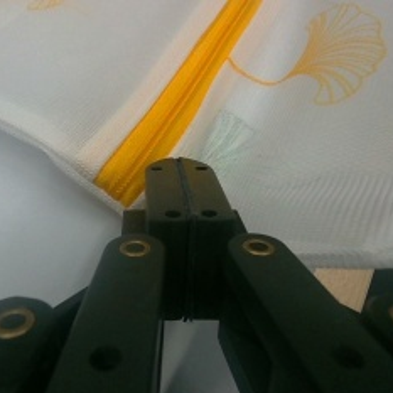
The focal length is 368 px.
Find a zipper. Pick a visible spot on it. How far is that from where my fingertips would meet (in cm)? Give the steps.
Where the fingertips would meet: pixel (167, 186), depth ~ 10.8 cm
Zipper: pixel (178, 105), depth ~ 12.7 cm
Ahead = object depth - fingertip depth = 12.7 - 10.8 = 1.9 cm
Right of the fingertips ~ 0.4 cm
Down from the fingertips ~ -2.9 cm
Distance = sqrt(ahead**2 + right**2 + down**2) = sqrt(1.9**2 + 0.4**2 + (-2.9)**2) = 3.5 cm
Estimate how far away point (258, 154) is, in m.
0.114
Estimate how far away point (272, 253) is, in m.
0.072
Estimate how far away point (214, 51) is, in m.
0.140
